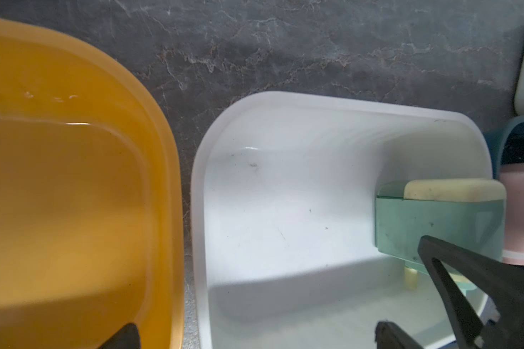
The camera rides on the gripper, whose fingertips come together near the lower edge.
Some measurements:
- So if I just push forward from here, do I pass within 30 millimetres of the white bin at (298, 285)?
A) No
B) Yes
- A)
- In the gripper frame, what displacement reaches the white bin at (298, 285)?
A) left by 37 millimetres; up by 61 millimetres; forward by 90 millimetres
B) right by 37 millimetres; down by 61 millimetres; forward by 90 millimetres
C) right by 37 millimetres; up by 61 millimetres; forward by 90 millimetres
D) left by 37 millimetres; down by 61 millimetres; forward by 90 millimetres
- B)
